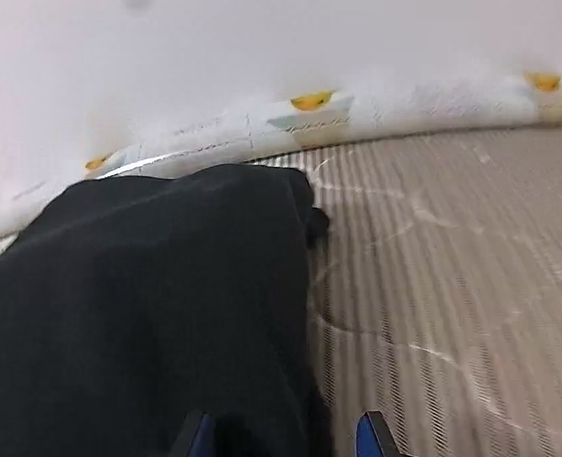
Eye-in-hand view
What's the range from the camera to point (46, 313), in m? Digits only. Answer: 0.184
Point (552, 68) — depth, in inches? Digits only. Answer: 14.7
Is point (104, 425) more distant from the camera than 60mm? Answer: yep
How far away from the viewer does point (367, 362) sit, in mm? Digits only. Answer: 200
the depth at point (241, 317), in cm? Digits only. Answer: 16.3
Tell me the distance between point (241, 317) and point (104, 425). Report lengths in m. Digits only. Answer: 0.070
